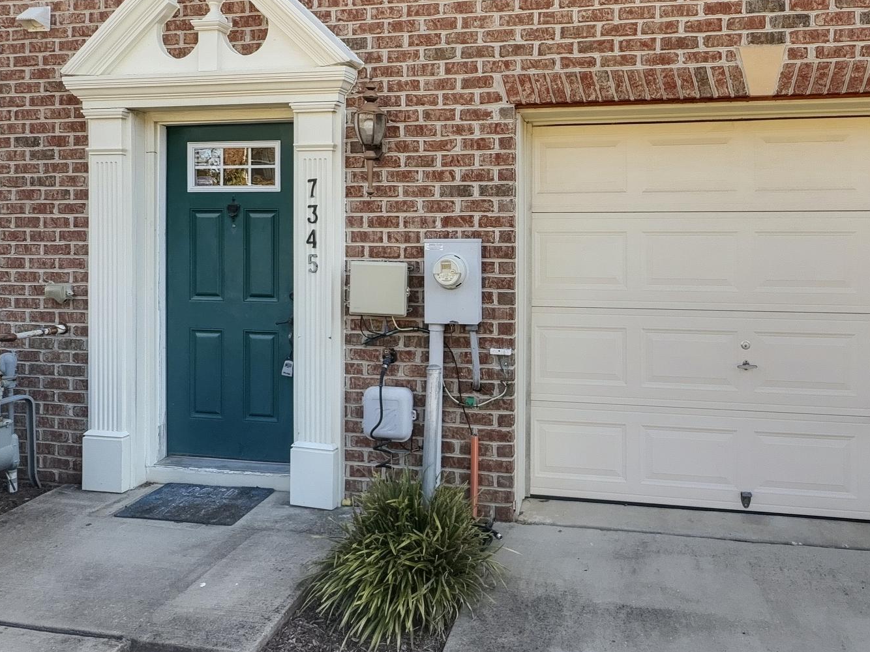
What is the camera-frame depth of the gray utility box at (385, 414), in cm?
388.1
